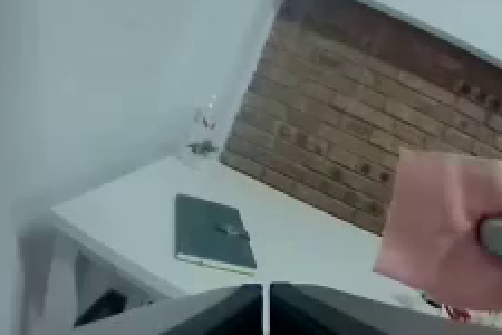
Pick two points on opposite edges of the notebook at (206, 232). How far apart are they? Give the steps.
Physical size ~ 14.8 cm
Edges: (173, 225), (251, 243)
Size in the image = sqrt((251 - 173)**2 + (243 - 225)**2) = 80 px
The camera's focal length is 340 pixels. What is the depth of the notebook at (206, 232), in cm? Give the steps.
Depth = focal length * physical size / size in the image = 340 * 14.8 / 80 = 62.9 cm
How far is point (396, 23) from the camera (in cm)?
112.5
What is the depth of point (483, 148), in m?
1.12
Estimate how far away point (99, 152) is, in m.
0.73
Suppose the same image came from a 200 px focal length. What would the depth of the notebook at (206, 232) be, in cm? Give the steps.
Depth = focal length * physical size / size in the image = 200 * 14.8 / 80 = 37.0 cm
